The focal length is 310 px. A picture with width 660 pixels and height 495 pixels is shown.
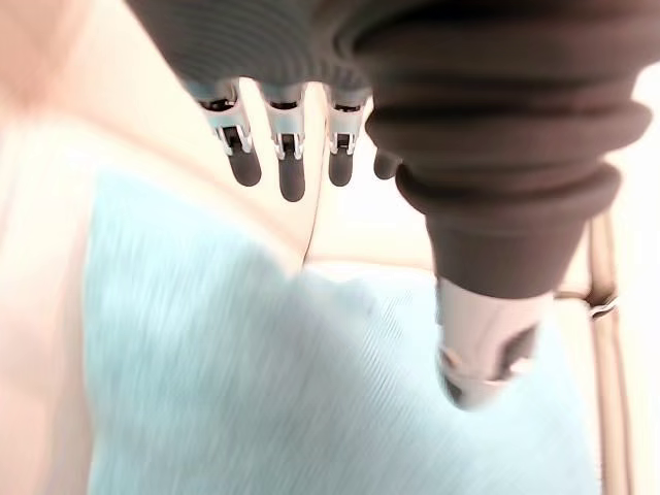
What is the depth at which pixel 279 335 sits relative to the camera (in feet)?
0.494

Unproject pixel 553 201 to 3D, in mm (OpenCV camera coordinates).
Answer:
(33, -8, 49)

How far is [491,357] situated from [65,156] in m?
0.171

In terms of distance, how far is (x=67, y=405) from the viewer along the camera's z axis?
0.402 ft

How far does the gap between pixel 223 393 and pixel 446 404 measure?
115 millimetres

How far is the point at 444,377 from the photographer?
0.076 metres

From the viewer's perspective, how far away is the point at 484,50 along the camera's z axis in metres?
0.040

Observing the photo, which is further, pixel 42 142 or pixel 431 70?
pixel 42 142

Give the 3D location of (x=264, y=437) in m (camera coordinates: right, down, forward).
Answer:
(-0.032, 0.077, 0.133)

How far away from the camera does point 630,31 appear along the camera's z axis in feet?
0.124

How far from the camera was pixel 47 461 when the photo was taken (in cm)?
11.6

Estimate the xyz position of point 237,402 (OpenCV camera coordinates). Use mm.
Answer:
(-43, 63, 134)

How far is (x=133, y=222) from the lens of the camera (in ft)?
0.451

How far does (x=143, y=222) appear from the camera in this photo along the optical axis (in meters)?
0.140

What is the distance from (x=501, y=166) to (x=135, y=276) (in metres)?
0.141

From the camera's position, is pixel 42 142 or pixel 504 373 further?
pixel 42 142

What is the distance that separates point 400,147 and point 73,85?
155mm

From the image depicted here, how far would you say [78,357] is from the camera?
12.3 centimetres

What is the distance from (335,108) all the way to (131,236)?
0.102m

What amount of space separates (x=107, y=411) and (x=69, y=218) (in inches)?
3.11

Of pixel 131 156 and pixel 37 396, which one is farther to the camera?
pixel 131 156

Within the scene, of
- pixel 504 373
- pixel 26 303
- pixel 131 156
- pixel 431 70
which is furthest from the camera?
pixel 131 156

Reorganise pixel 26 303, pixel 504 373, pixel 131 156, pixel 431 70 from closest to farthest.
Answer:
pixel 431 70 → pixel 504 373 → pixel 26 303 → pixel 131 156
